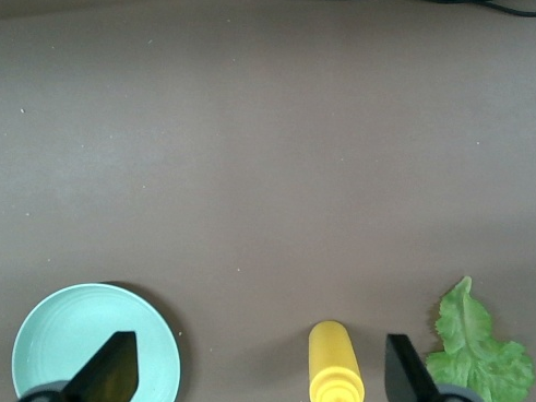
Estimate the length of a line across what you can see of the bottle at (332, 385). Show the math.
Actual span ≈ 4.8 cm
Edge pixels: (309, 386), (363, 384)
Span in pixels = √((363 − 309)² + (386 − 384)²) = 54 px
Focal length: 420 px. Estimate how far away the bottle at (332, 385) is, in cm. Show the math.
Distance from the camera = focal length × actual span ÷ span in pixels = 420 × 4.8 ÷ 54 = 37.3 cm
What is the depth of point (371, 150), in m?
0.495
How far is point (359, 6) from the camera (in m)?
0.492
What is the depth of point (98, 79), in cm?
50.5
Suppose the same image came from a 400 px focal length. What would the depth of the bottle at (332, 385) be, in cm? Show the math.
Distance from the camera = focal length × actual span ÷ span in pixels = 400 × 4.8 ÷ 54 = 35.6 cm
